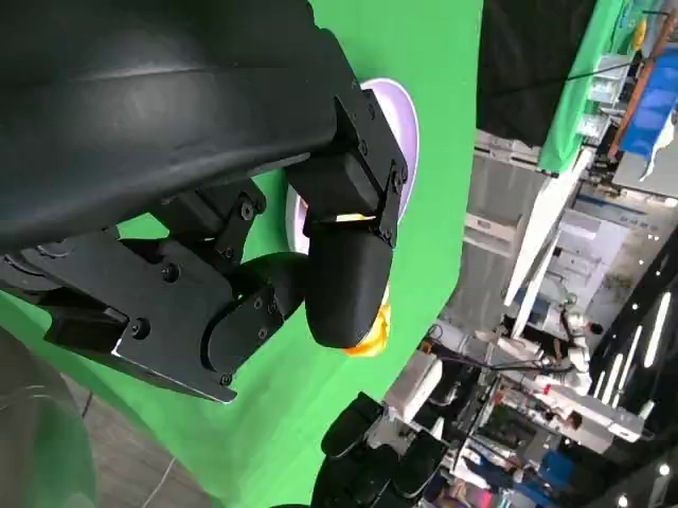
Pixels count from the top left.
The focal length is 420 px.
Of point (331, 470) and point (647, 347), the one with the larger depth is point (647, 347).
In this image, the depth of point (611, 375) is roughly 4.58 m.
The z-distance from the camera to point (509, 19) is 0.90 m.
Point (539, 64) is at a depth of 0.93 m.
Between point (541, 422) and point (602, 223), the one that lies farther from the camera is point (602, 223).
